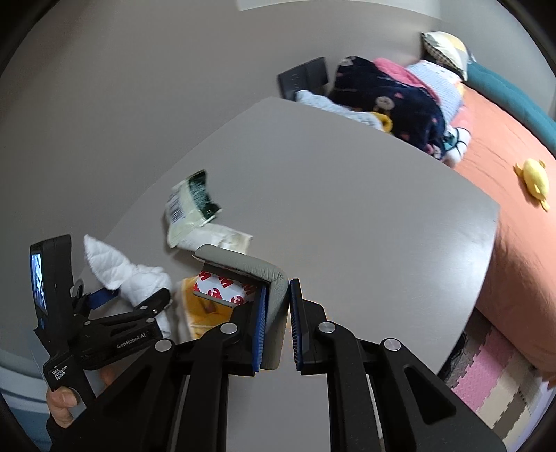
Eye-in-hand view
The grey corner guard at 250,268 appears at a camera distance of 4.5 in.
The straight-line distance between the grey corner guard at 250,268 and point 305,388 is 5.4 in.
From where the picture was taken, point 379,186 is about 9.6 in away.
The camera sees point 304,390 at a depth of 6.2 in.
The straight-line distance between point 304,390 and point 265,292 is 5.0 in.
